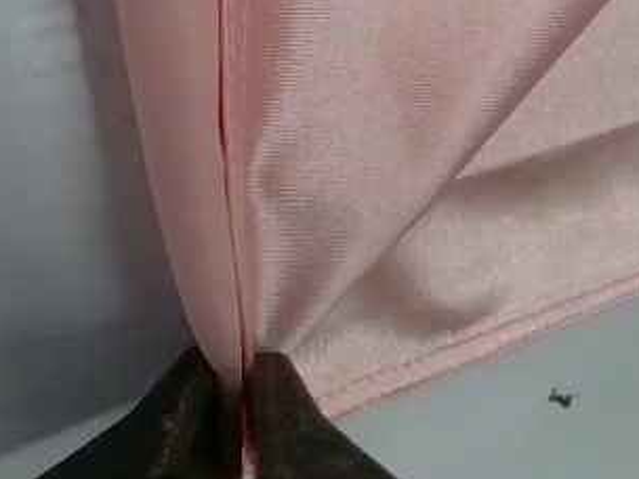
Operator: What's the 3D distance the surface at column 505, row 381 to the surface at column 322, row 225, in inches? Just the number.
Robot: 3.1
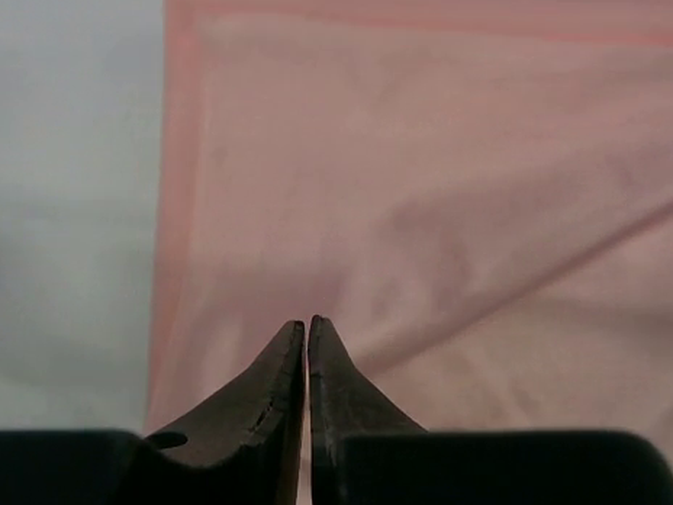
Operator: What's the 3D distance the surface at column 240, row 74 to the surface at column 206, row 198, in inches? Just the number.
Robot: 2.1
